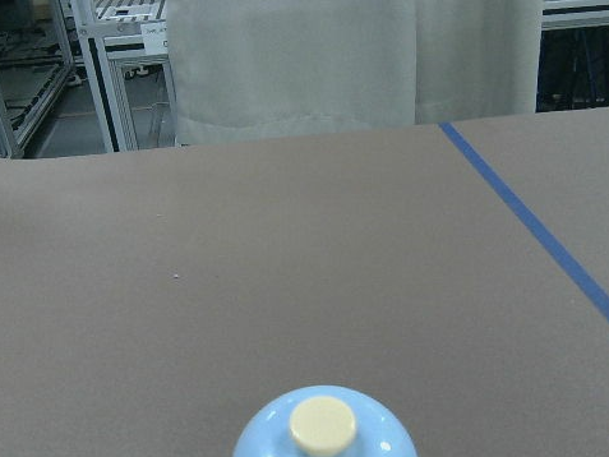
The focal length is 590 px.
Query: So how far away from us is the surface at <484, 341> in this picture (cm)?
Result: Close to 26.5 centimeters.
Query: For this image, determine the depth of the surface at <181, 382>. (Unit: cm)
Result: 25.3 centimeters, roughly.
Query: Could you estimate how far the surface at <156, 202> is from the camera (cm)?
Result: About 38.5 centimeters.
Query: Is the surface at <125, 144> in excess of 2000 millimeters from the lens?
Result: no
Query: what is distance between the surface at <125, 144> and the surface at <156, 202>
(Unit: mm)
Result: Roughly 717 millimeters in a straight line.
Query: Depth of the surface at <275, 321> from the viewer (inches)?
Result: That's 11.2 inches.
